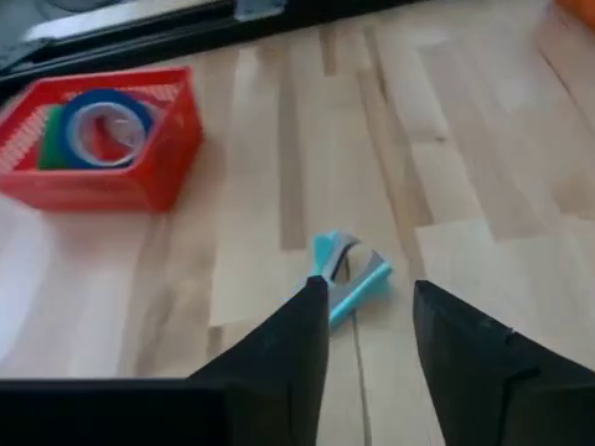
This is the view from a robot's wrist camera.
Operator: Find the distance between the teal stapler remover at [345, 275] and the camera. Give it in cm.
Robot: 23 centimeters
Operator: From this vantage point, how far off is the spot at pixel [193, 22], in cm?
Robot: 47 centimeters
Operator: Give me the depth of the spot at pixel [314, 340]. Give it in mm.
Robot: 78 millimeters
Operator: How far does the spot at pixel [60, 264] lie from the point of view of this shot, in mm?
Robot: 304 millimeters
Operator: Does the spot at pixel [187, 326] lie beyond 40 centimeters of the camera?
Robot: No
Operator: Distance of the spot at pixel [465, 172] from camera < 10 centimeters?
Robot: No
